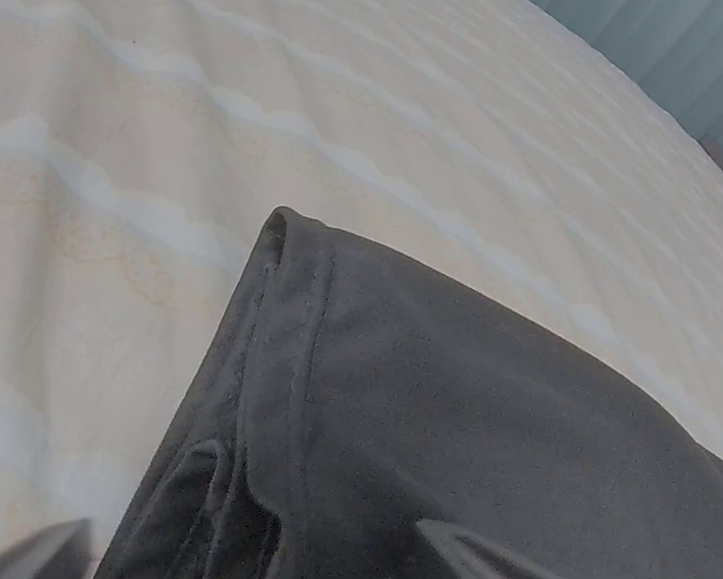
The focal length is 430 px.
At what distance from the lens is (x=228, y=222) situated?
13.2 cm

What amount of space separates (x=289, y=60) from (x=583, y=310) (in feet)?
0.644

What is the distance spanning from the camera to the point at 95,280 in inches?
3.93

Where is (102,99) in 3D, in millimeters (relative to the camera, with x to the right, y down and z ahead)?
(-94, -75, 134)

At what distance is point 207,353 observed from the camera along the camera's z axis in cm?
10.2

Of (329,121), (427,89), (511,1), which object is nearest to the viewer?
(329,121)

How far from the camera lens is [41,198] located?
102 millimetres

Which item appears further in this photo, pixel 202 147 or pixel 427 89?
pixel 427 89

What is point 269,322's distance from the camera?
4.27 inches

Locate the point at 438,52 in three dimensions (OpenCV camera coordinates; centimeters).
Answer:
(6.8, -18.8, 32.6)

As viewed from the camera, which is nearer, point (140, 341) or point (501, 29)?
point (140, 341)

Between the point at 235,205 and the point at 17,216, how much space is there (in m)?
0.069

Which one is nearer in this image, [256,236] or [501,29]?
[256,236]

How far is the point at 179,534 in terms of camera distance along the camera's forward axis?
0.078m

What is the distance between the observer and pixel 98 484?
76 millimetres

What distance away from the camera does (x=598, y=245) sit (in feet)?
0.883

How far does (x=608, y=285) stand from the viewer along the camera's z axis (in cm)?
24.7

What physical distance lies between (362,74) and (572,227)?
0.508 ft

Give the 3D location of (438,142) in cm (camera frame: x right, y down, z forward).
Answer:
(4.3, -7.9, 23.0)

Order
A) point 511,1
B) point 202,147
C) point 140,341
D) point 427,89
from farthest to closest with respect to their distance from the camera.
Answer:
1. point 511,1
2. point 427,89
3. point 202,147
4. point 140,341

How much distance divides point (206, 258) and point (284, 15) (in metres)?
0.205

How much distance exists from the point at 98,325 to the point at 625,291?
0.928 ft

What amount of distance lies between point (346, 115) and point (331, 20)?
11.9 cm
